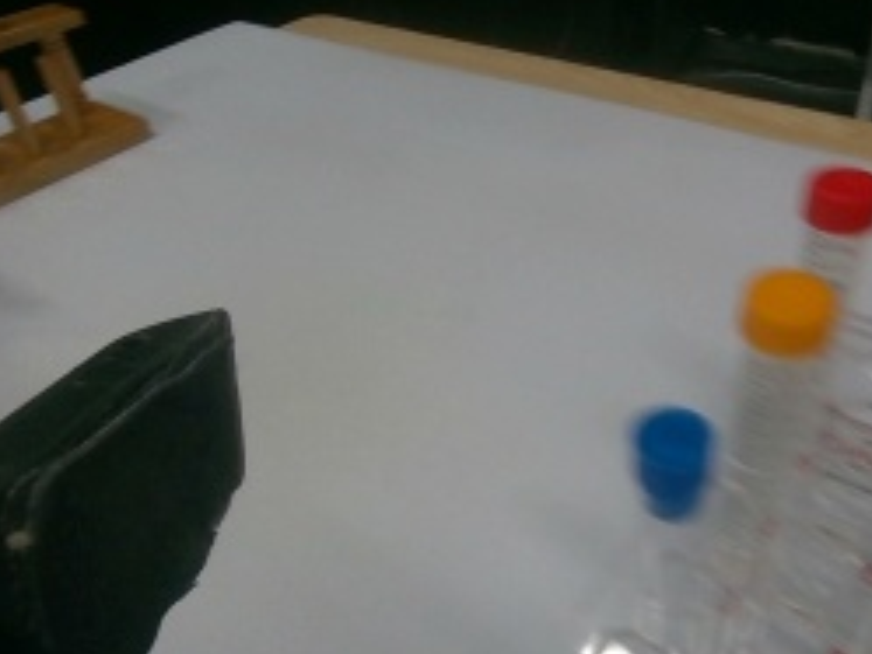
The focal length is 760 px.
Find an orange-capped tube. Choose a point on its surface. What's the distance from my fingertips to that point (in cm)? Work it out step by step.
Where the fingertips would meet: at (591, 341), depth ≈ 11.2 cm
Orange-capped tube: at (789, 313), depth ≈ 16.8 cm
Ahead = object depth − fingertip depth = 16.8 − 11.2 = 5.6 cm
Right of the fingertips ≈ 4.8 cm
Down from the fingertips ≈ -0.3 cm
Straight-line distance = √(ahead² + right² + down²) = √(5.6² + 4.8² + (-0.3)²) = 7.4 cm
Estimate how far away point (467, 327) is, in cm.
35.8
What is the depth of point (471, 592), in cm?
25.0
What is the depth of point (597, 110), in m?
0.54
